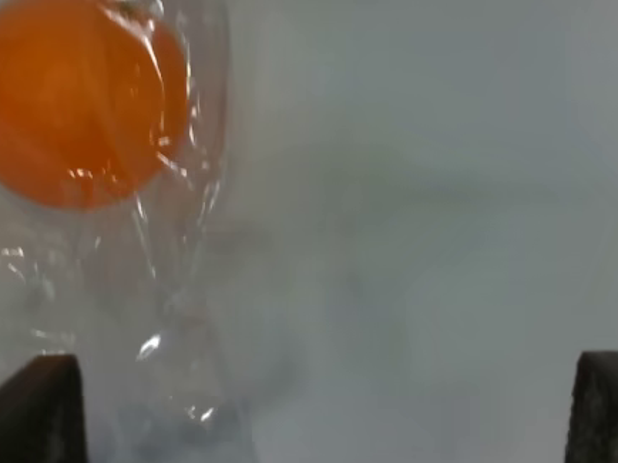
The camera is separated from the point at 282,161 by 29.3 centimetres.
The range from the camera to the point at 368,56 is 29.2 centimetres.
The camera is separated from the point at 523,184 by 26.7 centimetres.
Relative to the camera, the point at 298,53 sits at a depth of 30.0 centimetres.
